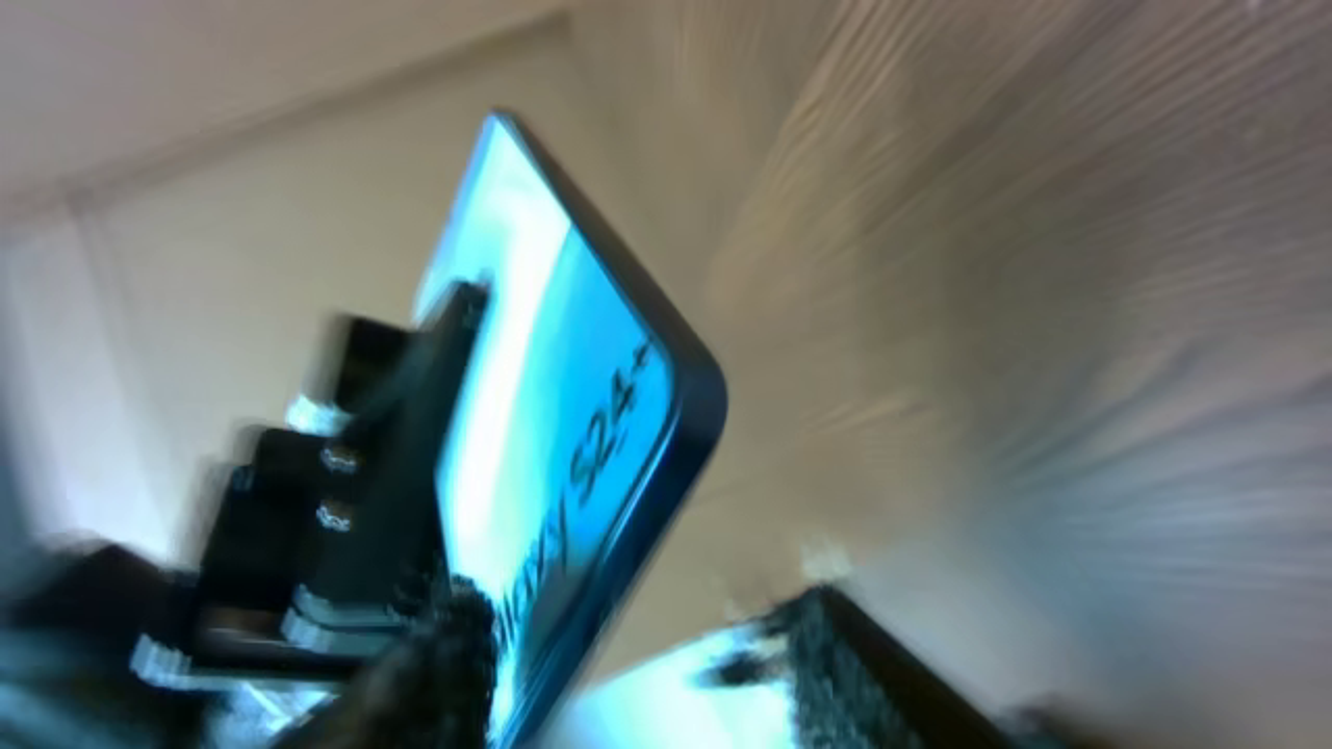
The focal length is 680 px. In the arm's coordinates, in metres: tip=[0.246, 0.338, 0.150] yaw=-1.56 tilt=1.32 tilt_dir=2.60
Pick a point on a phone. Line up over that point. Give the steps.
Phone: at (590, 417)
Where the gripper would land: (658, 619)
Offset right in the image ~ -0.029 m
Offset up in the image ~ 0.003 m
Image right, in the arm's axes = (cos(yaw), sin(yaw)) = (cos(-1.56), sin(-1.56)) = (0.011, -1.000)
Image up, in the arm's axes = (-sin(yaw), cos(yaw)) = (1.000, 0.011)
Move = offset right * image right + offset up * image up = -0.029 * (0.011, -1.000) + 0.003 * (1.000, 0.011) = (0.003, 0.029) m
Target = tip + move = (0.246, 0.338) + (0.003, 0.029) = (0.249, 0.367) m
Length of the move = sqrt(0.003**2 + 0.029**2) = 0.029 m
Lined up already (within 0.02 m)? 0.029 >= 0.02, so no
